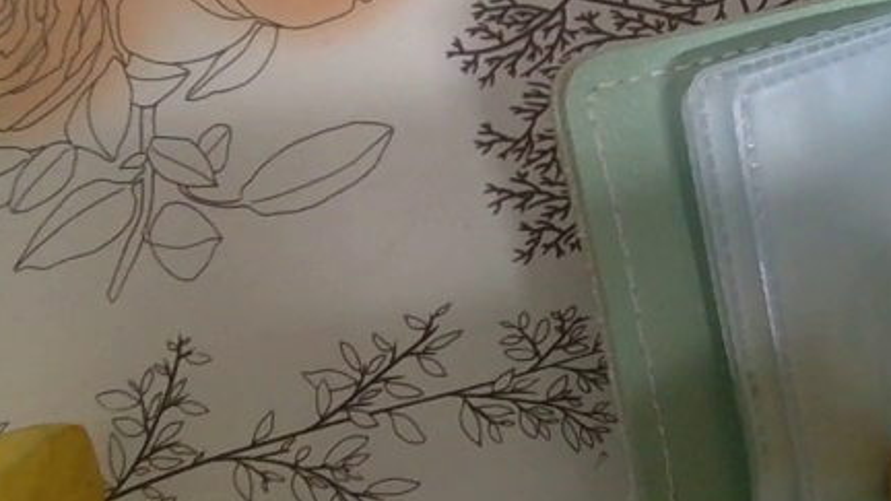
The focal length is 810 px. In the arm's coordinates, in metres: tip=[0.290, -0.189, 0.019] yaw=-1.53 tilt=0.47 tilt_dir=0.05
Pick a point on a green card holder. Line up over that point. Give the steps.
Green card holder: pixel (619, 97)
Going straight down, the gripper lands at: (496, 440)
Error right in the picture ~ 0.014 m
Error up in the picture ~ 0.040 m
Picture right, in the arm's axes = (cos(yaw), sin(yaw)) = (cos(-1.53), sin(-1.53)) = (0.041, -0.999)
Picture up, in the arm's axes = (-sin(yaw), cos(yaw)) = (0.999, 0.041)
Move = error right * picture right + error up * picture up = 0.014 * (0.041, -0.999) + 0.040 * (0.999, 0.041) = (0.041, -0.012) m
New position = tip + move = (0.290, -0.189) + (0.041, -0.012) = (0.331, -0.201) m
Length of the move = sqrt(0.041**2 + (-0.012)**2) = 0.043 m
Lined up to begin with (within 0.02 m)? 0.043 >= 0.02, so no
